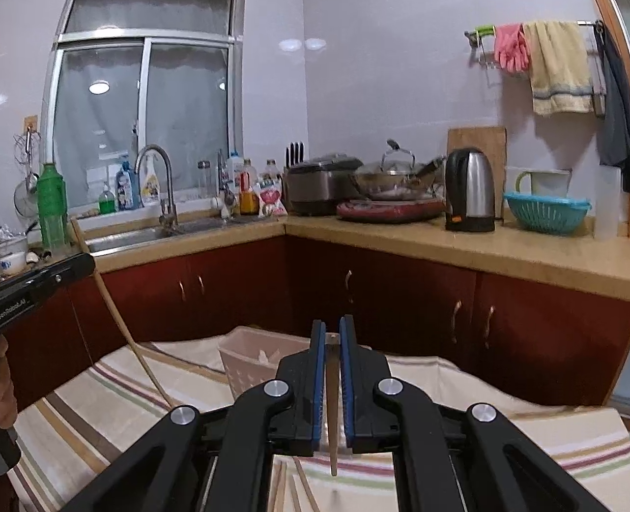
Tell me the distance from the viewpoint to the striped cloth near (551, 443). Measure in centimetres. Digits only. 25.5
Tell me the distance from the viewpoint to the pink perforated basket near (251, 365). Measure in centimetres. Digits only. 32.6
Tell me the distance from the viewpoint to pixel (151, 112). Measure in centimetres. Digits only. 131.4
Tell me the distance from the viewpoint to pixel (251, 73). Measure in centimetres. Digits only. 147.1
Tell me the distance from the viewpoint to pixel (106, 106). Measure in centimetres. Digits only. 115.5
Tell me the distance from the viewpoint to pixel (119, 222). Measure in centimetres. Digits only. 118.2
